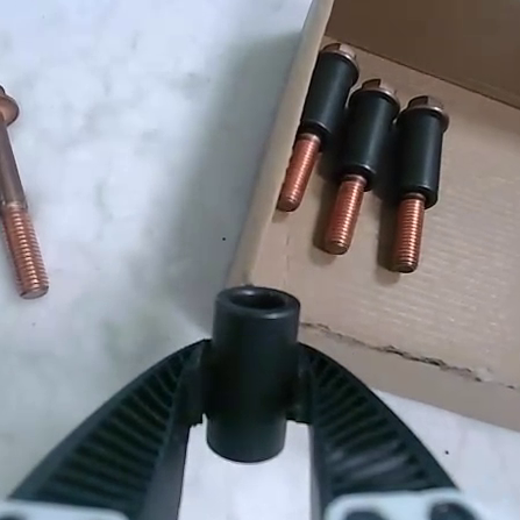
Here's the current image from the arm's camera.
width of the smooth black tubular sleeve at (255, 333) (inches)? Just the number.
0.8
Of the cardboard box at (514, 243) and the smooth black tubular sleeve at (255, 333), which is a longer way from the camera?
cardboard box
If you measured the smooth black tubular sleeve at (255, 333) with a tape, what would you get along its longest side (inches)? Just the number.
1.6
